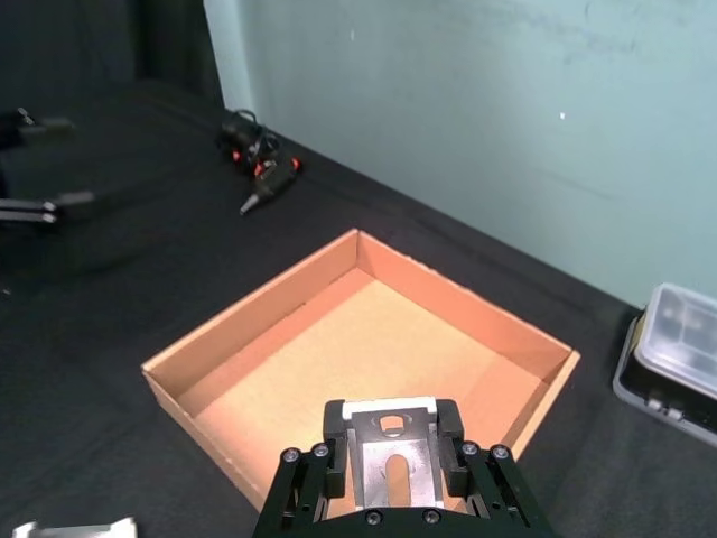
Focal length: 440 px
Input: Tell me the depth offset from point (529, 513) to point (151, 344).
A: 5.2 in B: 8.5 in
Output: B: 8.5 in
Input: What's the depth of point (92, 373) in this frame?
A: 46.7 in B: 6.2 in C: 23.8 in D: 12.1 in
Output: D: 12.1 in
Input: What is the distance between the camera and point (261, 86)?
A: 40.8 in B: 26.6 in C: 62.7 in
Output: A: 40.8 in
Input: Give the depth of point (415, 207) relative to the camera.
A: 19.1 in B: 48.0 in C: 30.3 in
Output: A: 19.1 in
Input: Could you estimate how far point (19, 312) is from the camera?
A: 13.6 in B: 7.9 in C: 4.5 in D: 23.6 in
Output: A: 13.6 in
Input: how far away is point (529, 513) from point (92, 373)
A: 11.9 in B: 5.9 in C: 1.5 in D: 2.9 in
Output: A: 11.9 in
